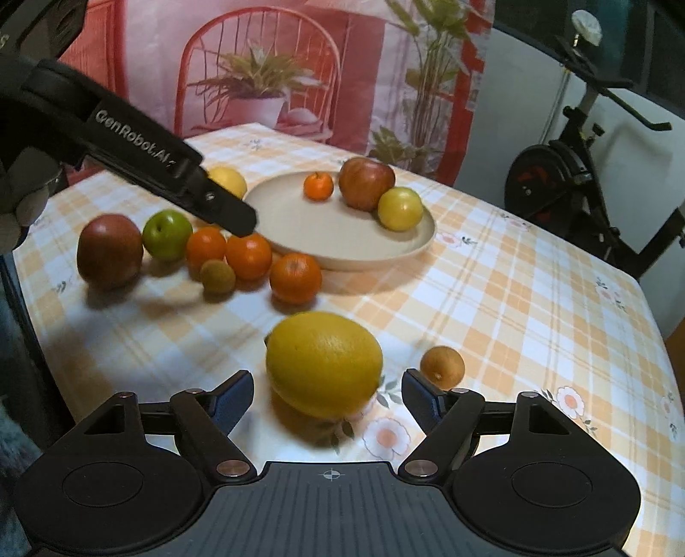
The large lemon at [324, 362] width in cm? No need to be exact.
Answer:
5 cm
Give me the range from the camera to the green apple at [167, 231]. (Unit: cm) No need to be exact.
Answer:
23 cm
How far would I have to move to get from the beige plate at [346, 238] to the large lemon at [324, 362] in a straight line in cm? No need to be exact.
Answer:
20 cm
